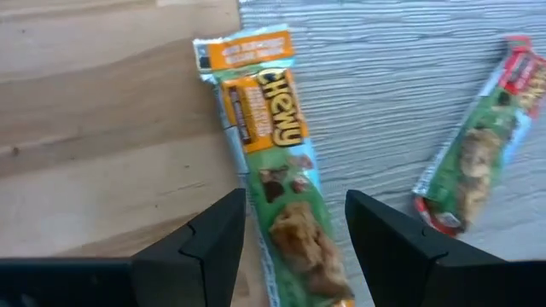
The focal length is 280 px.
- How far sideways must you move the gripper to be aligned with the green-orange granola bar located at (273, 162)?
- Best guess: 1 cm left.
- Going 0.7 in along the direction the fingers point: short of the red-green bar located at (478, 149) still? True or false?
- True.
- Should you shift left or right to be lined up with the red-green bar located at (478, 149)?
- The red-green bar located at (478, 149)? right.
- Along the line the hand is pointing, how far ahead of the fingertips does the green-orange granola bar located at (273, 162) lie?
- The green-orange granola bar located at (273, 162): 1 cm.
